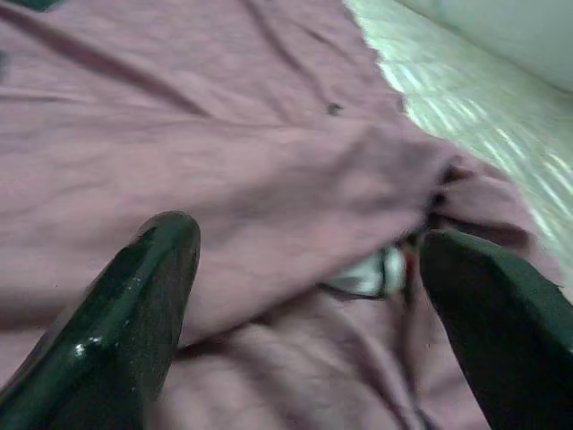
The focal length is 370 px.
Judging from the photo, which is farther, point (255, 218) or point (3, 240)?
point (255, 218)

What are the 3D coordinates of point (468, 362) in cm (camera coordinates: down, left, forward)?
(3.3, -4.0, 8.0)

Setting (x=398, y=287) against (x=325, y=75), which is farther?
(x=325, y=75)

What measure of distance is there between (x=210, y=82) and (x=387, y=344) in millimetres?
192

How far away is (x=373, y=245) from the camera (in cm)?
15.2

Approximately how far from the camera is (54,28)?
8.72 inches

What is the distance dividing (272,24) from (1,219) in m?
0.36

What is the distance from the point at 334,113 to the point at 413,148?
0.14 metres

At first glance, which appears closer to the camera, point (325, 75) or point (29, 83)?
point (29, 83)

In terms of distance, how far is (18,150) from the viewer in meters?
0.12

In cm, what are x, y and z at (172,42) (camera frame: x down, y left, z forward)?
(-12.5, 8.6, 26.5)

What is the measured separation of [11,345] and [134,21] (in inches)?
10.01

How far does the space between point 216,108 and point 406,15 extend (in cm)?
86.9

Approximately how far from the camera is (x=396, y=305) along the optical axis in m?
0.17

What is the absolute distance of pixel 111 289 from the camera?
62mm

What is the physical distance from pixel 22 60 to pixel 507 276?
0.762 ft

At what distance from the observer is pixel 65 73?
0.19 metres

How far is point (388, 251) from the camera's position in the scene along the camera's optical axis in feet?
0.56

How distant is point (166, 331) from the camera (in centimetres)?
7.9

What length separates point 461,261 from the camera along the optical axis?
3.23 inches

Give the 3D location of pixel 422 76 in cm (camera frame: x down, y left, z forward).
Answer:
(-21.5, -21.0, 57.1)

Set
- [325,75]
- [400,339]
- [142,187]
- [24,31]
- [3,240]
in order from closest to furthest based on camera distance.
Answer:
1. [3,240]
2. [142,187]
3. [400,339]
4. [24,31]
5. [325,75]

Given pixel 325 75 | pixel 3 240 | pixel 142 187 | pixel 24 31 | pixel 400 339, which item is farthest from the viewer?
pixel 325 75
